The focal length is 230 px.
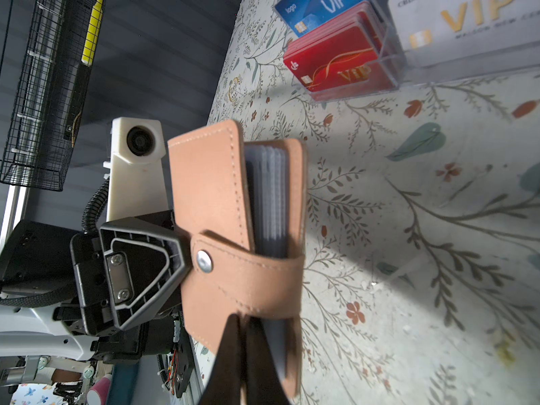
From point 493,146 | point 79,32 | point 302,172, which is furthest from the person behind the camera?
point 79,32

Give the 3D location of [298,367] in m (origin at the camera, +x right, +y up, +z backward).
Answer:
(0.010, -0.058, -0.089)

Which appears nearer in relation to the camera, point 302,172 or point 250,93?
point 302,172

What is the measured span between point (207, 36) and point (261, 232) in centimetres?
70.0

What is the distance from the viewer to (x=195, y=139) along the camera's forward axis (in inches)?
3.70

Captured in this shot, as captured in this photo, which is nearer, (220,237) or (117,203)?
(220,237)

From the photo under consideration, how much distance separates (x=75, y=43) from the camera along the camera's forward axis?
45.7cm

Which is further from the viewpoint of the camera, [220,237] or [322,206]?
[322,206]

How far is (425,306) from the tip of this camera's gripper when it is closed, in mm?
106

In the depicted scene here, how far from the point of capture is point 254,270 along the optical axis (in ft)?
0.264

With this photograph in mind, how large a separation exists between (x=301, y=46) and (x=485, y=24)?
0.378ft

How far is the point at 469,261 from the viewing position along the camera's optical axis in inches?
5.02

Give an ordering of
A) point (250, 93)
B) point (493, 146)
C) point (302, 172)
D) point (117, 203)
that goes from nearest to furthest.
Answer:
point (302, 172), point (493, 146), point (117, 203), point (250, 93)

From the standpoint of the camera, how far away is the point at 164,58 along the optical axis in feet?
1.846

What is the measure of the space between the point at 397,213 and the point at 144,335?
0.447 meters

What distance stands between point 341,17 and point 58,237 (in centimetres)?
28.1

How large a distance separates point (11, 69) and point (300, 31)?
609mm

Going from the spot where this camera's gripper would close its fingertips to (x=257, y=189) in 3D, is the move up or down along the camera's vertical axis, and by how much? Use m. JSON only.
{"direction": "up", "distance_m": 0.053}

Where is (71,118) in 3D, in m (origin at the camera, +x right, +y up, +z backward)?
(-0.376, 0.149, -0.387)

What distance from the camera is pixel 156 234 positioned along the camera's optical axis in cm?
11.5

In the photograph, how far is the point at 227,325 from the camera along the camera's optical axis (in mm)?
83

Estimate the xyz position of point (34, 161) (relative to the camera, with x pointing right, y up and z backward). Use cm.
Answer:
(-54.2, 8.8, -46.3)

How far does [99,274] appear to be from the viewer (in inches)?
5.90

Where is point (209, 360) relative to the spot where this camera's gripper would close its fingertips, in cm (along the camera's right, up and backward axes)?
(-7.6, -16.4, -22.8)

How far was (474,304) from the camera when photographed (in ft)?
0.404

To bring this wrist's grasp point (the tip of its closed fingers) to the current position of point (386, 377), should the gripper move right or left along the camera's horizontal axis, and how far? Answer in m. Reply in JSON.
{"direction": "right", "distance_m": 0.080}

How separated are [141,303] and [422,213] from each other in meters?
0.175
